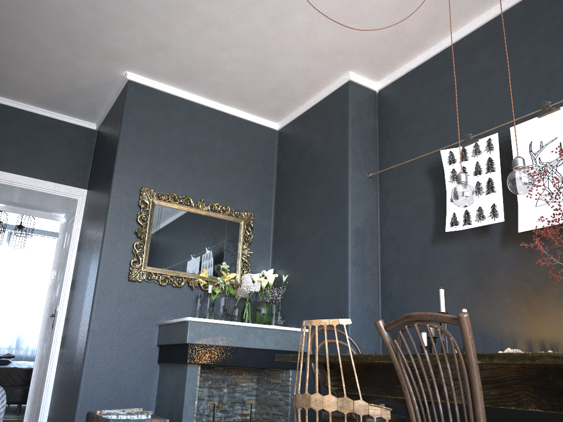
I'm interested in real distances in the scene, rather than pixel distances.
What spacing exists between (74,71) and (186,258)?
1859 mm

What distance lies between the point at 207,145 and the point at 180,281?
4.17 ft

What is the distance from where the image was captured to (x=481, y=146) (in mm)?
2996

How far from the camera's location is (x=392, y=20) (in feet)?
11.1

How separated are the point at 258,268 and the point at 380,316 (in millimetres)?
1264

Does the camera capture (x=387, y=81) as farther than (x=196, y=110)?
No

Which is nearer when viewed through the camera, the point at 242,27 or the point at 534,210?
the point at 534,210

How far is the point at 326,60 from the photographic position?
384cm

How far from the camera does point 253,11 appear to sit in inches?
132

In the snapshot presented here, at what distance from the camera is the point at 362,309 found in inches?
138

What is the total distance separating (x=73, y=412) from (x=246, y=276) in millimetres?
1530

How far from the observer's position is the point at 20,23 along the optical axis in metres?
3.58

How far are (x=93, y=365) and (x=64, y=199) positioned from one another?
2.14 metres

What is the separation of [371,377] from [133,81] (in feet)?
10.5

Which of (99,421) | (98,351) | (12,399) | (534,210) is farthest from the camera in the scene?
(12,399)

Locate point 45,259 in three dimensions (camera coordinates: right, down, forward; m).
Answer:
(-4.19, 0.73, 8.67)

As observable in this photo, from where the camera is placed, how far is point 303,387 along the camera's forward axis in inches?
146

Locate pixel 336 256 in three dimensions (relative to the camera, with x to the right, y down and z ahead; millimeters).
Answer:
(416, 287, 3668)

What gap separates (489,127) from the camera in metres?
3.10

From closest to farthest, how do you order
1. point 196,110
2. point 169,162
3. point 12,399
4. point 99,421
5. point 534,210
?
point 534,210 → point 99,421 → point 169,162 → point 196,110 → point 12,399

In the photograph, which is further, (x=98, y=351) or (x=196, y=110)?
(x=196, y=110)

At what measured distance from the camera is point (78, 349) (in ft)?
12.0

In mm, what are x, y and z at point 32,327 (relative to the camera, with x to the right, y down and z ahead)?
(-4246, 1857, 8302)
